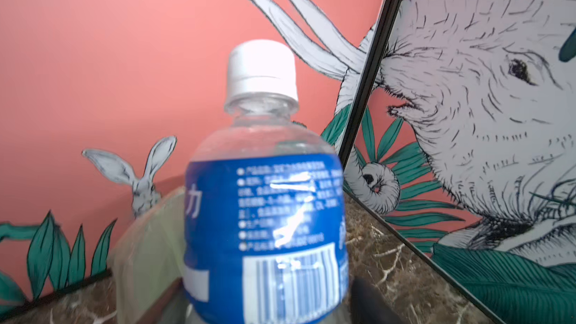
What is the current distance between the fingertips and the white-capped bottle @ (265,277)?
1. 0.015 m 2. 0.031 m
2
